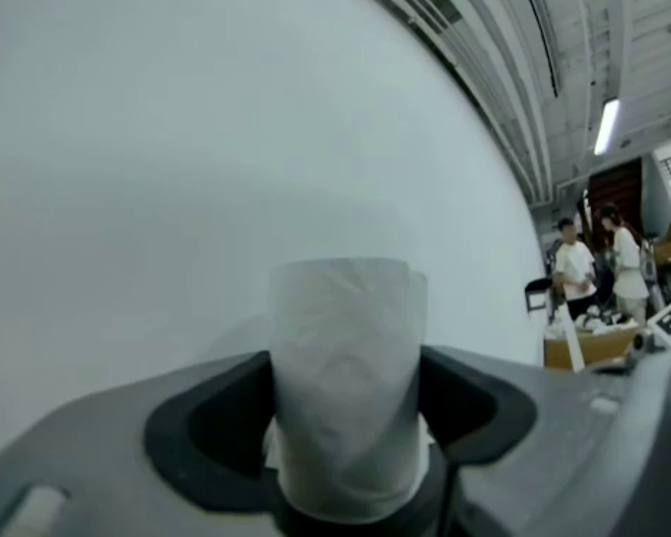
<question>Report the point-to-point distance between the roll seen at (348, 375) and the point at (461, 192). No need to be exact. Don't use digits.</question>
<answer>five hundred fifty-eight millimetres</answer>
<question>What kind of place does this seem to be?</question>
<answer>An indoor workspace or workshop.</answer>
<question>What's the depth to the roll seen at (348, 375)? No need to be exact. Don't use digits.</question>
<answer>eighty-nine millimetres</answer>
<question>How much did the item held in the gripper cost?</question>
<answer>Can't tell from the photo.</answer>
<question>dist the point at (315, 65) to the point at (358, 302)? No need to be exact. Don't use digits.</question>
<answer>three hundred twenty-eight millimetres</answer>
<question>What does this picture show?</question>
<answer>A gripper with black fingers holds a white paper roll in front of a plain white surface, with two people in white tops standing in the background on the right.</answer>
